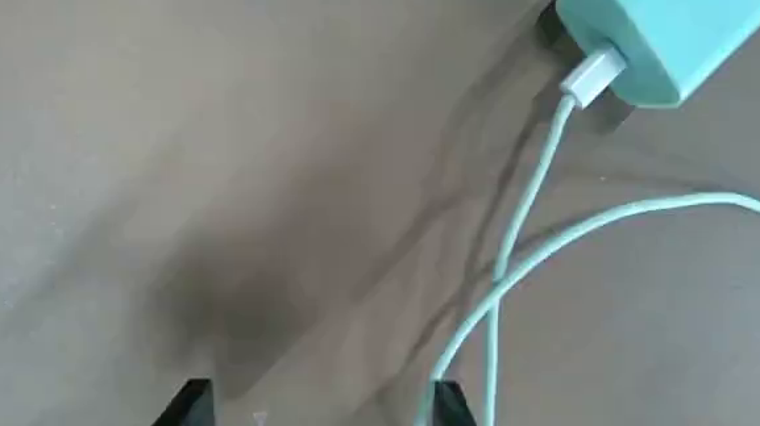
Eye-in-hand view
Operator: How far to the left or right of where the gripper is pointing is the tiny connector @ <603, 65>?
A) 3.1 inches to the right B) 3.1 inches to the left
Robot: A
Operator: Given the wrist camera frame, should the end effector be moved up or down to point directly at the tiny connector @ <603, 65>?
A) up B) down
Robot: A
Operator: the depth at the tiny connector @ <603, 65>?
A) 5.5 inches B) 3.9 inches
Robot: A
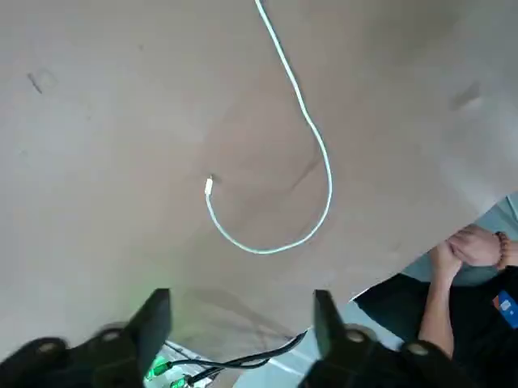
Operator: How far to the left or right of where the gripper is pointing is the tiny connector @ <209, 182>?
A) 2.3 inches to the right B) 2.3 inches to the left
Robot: B
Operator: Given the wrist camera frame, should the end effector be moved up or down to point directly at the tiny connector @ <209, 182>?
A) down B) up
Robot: B
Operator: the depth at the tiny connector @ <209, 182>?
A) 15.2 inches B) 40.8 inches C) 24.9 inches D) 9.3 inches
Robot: A
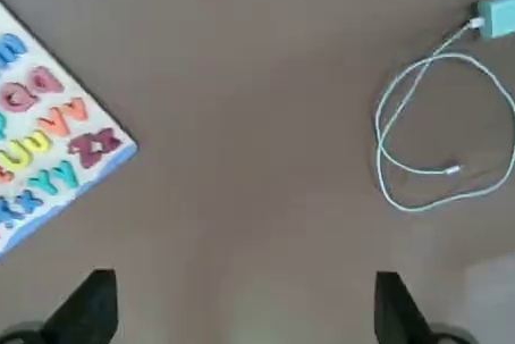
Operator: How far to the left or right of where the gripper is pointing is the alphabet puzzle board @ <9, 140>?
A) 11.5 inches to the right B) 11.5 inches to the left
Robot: B
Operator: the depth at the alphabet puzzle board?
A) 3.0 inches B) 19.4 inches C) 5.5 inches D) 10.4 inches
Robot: B
